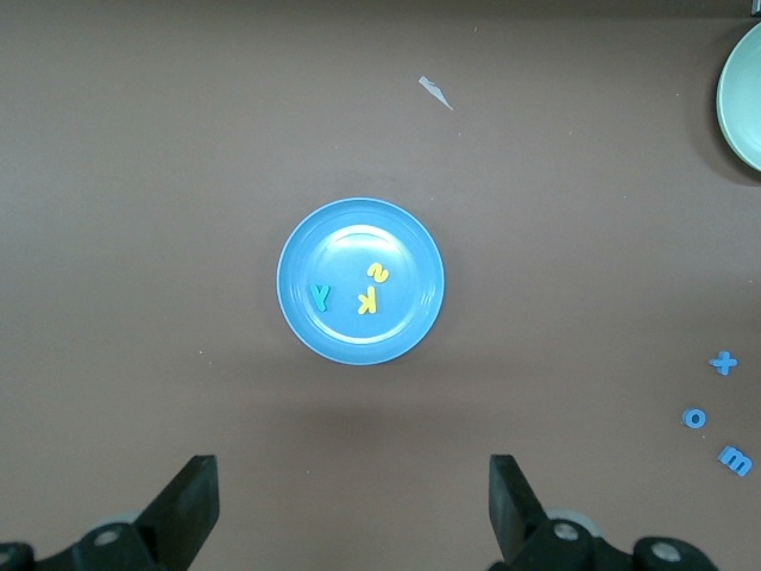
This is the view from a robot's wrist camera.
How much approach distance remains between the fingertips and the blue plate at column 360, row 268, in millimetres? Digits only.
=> 402
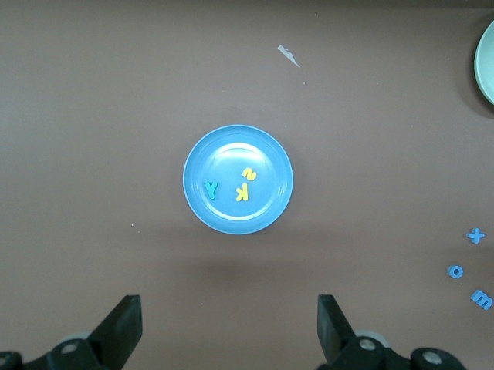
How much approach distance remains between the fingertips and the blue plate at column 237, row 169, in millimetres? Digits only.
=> 395
